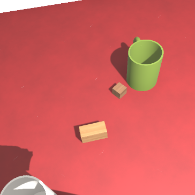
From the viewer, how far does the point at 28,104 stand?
557mm

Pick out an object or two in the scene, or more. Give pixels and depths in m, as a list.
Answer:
- cube [119, 90]: 0.533 m
- block [93, 131]: 0.473 m

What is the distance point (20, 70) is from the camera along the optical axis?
61.4 cm

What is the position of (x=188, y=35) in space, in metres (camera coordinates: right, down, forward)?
(0.222, -0.151, 0.630)

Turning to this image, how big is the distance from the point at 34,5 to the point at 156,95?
46.3 cm

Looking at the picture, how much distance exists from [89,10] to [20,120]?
0.381m

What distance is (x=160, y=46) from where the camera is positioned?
0.501 metres

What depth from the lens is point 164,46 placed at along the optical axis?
618mm

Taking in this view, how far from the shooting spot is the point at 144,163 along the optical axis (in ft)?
1.537

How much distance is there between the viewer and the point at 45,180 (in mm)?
460

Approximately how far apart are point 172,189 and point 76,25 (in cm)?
47.6

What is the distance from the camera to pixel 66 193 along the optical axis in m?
0.446

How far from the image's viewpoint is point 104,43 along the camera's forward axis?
64.0cm

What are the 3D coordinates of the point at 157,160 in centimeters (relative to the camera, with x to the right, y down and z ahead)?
(11.3, 12.1, 47.0)
